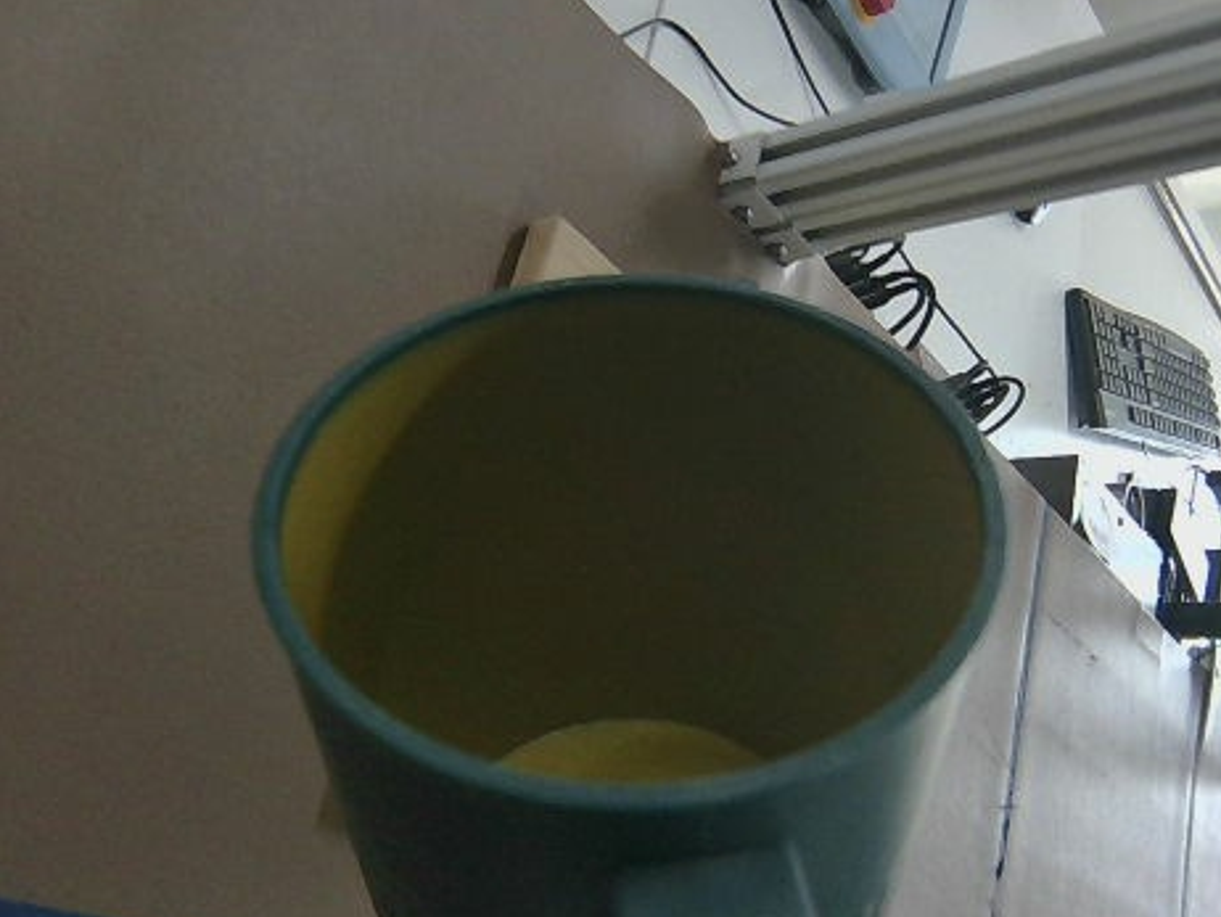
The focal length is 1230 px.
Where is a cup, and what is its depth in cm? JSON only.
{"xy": [662, 720], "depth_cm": 19.5}
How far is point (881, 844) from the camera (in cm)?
12.2
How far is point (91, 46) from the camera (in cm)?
36.1
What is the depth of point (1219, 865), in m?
1.203
